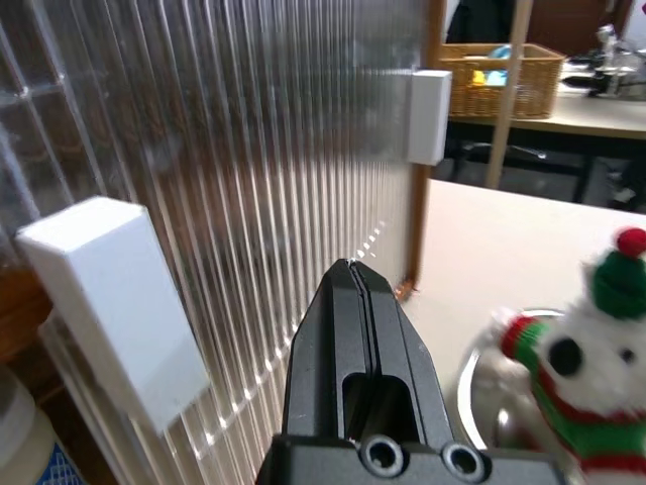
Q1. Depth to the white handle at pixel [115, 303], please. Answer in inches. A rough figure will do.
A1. Approximately 3 inches.

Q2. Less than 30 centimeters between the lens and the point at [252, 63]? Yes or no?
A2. Yes.

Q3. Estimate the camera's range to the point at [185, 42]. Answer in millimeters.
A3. About 108 millimeters.

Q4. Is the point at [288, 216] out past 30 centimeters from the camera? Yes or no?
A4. No.

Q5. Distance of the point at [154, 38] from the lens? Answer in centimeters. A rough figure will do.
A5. Estimated at 10 centimeters.

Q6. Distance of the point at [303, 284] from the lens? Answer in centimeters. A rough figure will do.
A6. The depth is 19 centimeters.

